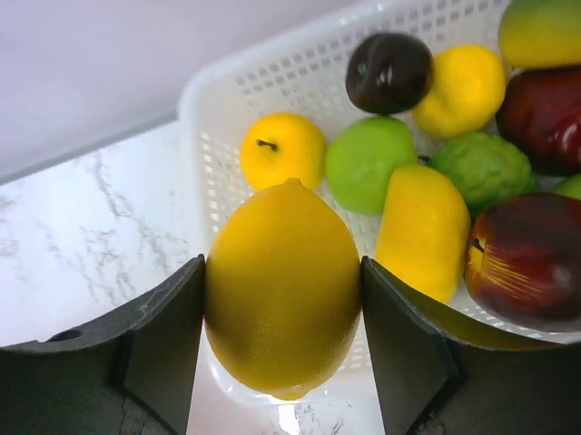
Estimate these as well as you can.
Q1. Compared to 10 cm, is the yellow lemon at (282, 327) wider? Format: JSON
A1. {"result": false}

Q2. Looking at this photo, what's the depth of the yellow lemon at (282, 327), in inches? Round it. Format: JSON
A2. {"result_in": 5}

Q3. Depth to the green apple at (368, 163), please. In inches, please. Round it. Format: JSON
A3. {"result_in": 10}

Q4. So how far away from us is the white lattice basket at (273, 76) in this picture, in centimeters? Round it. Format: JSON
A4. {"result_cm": 30}

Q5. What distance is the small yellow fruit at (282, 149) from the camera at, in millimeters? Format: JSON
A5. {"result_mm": 292}

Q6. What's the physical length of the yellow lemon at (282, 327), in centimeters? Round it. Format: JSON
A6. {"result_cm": 8}

